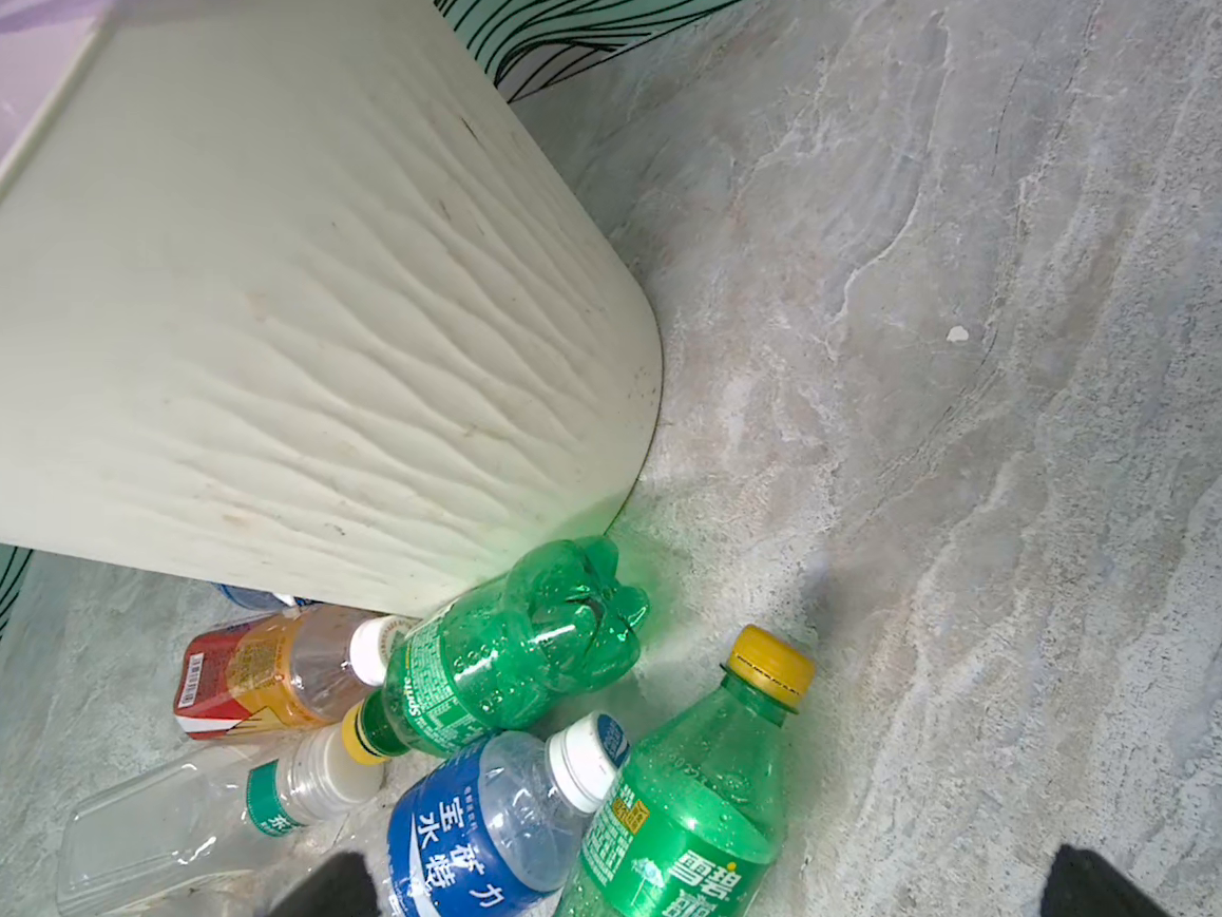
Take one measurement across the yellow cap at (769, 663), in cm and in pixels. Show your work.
Physical span ≈ 3.0 cm
Edge pixels: (735, 641), (808, 689)
Apparent span = sqrt((808 - 735)^2 + (689 - 641)^2) = 87 px
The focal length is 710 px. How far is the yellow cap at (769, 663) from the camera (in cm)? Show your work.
Distance from the camera = focal length * physical span / apparent span = 710 * 3.0 / 87 = 24.5 cm
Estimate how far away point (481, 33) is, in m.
0.514
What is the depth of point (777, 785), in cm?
24.7
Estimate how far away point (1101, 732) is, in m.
0.235
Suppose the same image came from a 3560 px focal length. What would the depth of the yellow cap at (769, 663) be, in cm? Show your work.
Distance from the camera = focal length * physical span / apparent span = 3560 * 3.0 / 87 = 122.8 cm
